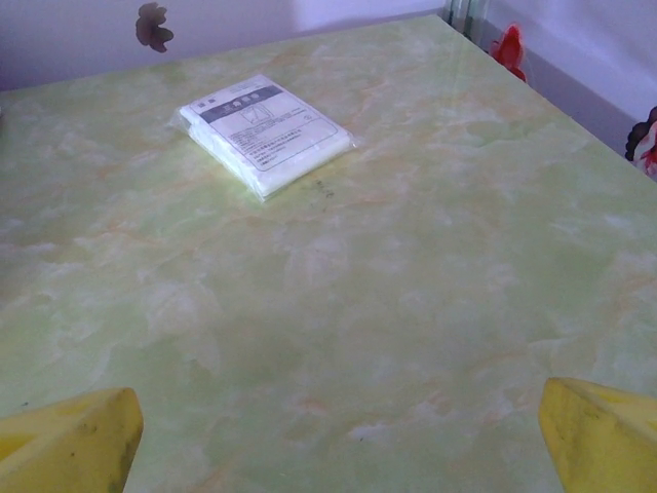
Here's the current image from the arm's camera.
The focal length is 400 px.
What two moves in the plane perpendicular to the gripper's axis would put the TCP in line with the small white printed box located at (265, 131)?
Shift 4 centimeters to the left and 3 centimeters up.
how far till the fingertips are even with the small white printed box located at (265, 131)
It's 19 centimeters.
